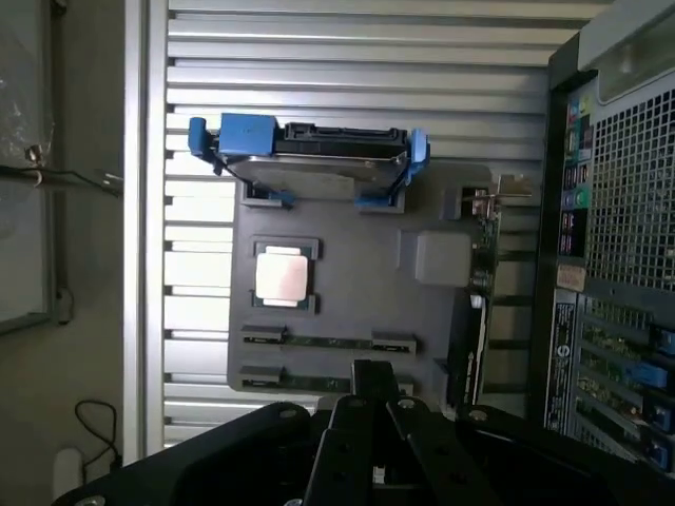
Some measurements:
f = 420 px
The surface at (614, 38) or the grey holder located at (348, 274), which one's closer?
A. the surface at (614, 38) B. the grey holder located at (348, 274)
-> A
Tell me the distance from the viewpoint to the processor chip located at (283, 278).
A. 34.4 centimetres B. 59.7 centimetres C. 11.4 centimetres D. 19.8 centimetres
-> A
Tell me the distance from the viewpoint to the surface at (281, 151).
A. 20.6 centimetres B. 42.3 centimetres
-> A
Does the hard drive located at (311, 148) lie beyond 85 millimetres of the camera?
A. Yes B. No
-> A
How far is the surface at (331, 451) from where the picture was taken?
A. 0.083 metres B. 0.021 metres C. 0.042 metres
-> A
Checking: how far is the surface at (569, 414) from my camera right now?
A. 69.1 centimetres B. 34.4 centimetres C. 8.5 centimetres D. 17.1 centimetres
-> B
